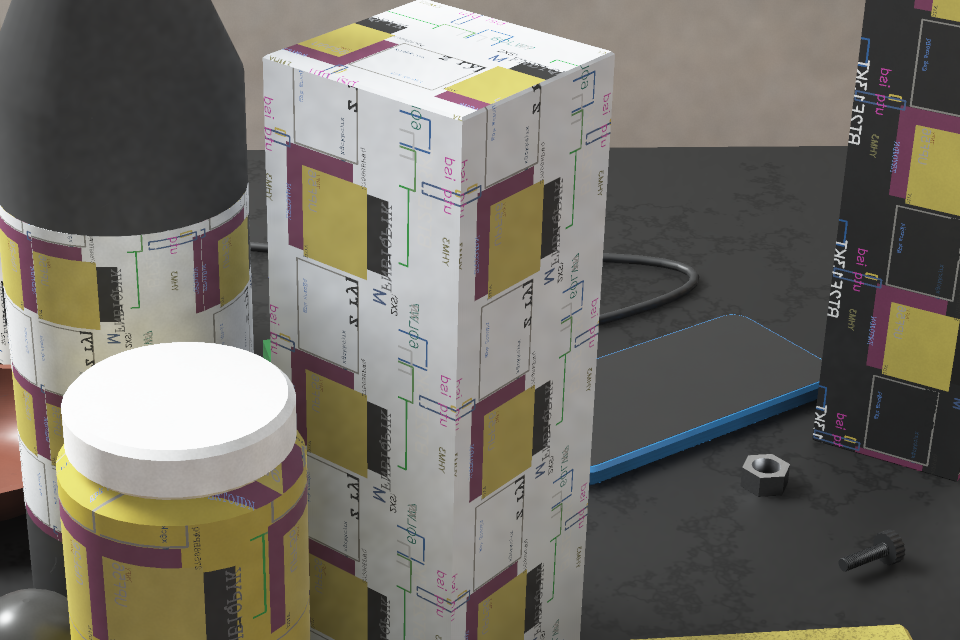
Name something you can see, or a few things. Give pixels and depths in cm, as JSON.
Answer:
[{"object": "nut", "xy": [765, 475], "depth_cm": 72.2}, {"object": "phone", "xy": [693, 391], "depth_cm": 77.7}]

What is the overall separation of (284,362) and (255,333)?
253 millimetres

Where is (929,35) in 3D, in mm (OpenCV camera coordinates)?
(155, -98, 672)

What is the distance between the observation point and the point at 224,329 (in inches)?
23.40

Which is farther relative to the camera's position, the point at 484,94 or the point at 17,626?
the point at 17,626

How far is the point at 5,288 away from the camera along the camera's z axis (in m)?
0.594

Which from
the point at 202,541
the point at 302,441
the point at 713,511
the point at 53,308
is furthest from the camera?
the point at 713,511

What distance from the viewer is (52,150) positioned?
21.68 inches

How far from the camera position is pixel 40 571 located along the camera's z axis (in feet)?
2.078

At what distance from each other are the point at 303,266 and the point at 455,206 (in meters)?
0.065

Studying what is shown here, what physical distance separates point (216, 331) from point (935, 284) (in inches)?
10.73

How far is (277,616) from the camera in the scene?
0.530 m

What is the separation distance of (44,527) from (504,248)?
18.9 centimetres

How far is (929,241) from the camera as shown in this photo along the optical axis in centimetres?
70.3

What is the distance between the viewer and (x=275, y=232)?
22.06 inches

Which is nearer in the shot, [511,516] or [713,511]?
[511,516]

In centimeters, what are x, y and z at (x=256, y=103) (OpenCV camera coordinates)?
(-13.2, -12.8, 114.8)

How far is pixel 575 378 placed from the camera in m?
0.586
